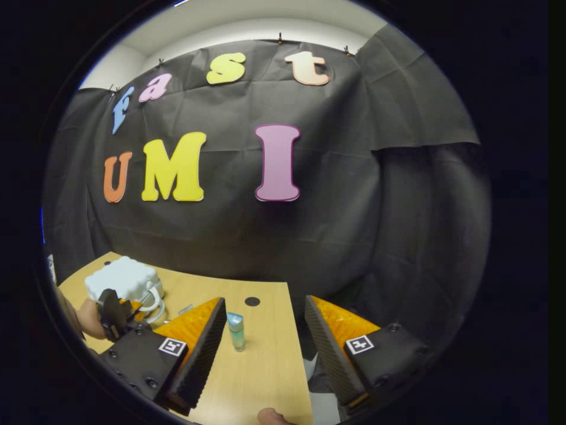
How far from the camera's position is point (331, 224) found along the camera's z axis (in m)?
0.768

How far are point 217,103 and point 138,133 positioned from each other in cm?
43.0

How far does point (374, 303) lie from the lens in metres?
0.736

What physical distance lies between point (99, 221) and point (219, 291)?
81.8 cm

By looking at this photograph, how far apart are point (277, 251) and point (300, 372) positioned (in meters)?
0.533

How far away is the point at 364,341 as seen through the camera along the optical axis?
0.212ft

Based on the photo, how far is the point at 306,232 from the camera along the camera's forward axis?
0.762m

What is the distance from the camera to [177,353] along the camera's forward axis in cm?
5.0

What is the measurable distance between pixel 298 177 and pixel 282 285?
508mm

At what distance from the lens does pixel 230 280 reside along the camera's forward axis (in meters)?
0.761

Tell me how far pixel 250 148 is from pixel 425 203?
68.6 centimetres

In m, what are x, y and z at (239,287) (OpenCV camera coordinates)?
(-0.174, 0.346, 0.721)

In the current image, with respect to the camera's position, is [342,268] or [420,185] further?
[342,268]

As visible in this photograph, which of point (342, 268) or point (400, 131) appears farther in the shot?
point (342, 268)

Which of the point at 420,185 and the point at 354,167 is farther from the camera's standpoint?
the point at 354,167

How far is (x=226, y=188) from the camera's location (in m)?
0.707

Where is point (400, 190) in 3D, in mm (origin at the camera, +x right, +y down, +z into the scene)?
(479, -110, 674)

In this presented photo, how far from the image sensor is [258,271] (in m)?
0.772

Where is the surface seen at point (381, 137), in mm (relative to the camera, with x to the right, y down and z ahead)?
(435, -377, 704)

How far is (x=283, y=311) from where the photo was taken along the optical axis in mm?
582

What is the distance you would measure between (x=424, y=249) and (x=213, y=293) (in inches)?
32.35
